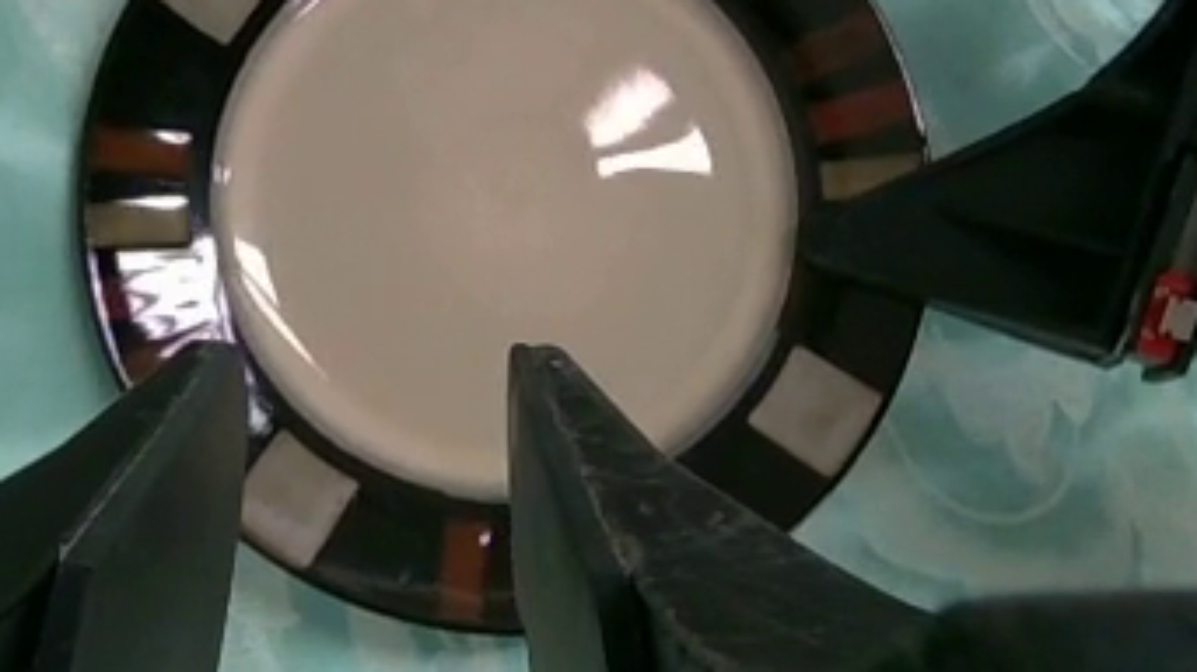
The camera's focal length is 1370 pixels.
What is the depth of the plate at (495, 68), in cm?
37.2
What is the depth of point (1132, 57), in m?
0.334
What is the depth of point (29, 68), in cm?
35.3
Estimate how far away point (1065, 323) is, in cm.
33.7
